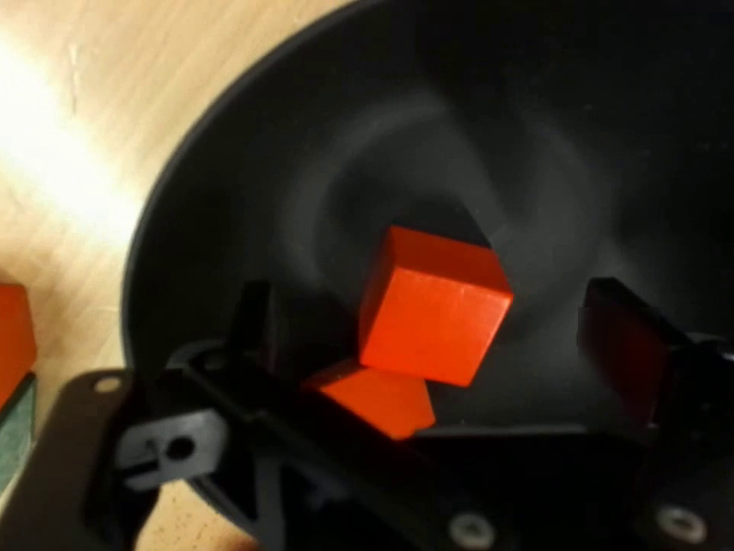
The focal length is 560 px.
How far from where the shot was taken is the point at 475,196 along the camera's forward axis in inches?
6.95

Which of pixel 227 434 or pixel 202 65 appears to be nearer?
pixel 227 434

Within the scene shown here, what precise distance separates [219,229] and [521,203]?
0.093 meters

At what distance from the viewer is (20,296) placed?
19.1 centimetres

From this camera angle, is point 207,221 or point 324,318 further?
point 324,318

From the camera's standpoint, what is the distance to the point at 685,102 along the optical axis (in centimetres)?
13.2

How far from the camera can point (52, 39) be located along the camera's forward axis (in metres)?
0.153

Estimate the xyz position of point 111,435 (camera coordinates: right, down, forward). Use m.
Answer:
(-0.041, 0.026, 0.088)

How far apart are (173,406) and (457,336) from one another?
0.087m

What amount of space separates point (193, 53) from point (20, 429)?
0.158 metres

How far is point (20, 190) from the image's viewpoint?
17.5cm

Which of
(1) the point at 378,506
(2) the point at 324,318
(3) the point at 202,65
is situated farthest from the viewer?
(2) the point at 324,318

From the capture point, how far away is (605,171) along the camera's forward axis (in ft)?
0.536

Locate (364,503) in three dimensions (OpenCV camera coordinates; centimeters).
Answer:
(0.0, 3.1, 7.5)

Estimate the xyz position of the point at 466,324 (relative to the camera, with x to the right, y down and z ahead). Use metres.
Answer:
(0.029, 0.014, 0.164)

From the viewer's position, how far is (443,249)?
0.561ft

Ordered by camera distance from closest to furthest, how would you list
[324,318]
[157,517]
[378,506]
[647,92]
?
1. [378,506]
2. [647,92]
3. [324,318]
4. [157,517]

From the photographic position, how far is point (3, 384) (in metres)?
0.187

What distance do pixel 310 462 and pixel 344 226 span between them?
106mm

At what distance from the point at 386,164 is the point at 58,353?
143 millimetres

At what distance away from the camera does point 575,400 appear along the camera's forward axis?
190mm

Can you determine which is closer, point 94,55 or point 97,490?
point 97,490

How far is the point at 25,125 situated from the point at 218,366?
0.365 ft
